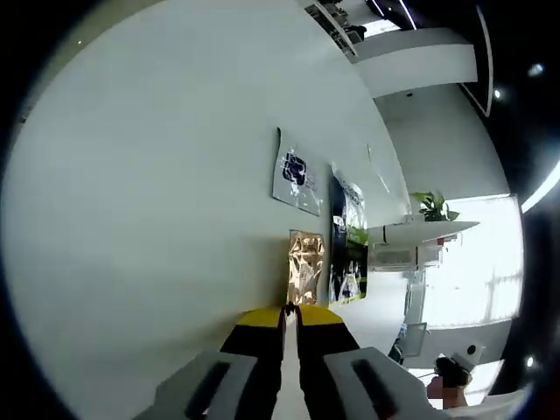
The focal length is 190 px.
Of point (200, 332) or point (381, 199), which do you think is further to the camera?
point (381, 199)

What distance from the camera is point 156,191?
0.072m

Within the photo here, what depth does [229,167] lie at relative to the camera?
0.350 ft

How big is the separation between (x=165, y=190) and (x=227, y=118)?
6.5cm

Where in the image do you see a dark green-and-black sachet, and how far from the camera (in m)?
(348, 249), 0.202 m

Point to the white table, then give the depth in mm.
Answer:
[131,219], 62 mm

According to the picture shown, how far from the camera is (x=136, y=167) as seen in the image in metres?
0.064

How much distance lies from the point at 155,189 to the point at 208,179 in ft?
0.104

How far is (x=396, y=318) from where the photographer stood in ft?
1.985

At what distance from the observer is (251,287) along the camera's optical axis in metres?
0.110

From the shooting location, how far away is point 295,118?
0.167m

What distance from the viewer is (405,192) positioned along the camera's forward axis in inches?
44.48

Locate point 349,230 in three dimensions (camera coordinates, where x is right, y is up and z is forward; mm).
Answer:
(72, -10, 208)

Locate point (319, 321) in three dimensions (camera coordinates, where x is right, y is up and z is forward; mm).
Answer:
(16, -52, 86)

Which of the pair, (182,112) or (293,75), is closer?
(182,112)

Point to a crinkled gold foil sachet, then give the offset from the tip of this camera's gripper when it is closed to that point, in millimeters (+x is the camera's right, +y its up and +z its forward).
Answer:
(305, 269), offset (15, 17, 1)

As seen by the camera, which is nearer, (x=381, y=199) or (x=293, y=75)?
(x=293, y=75)

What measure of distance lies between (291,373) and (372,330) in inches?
10.53

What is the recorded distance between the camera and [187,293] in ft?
0.260

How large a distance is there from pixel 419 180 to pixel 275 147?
2.730 m
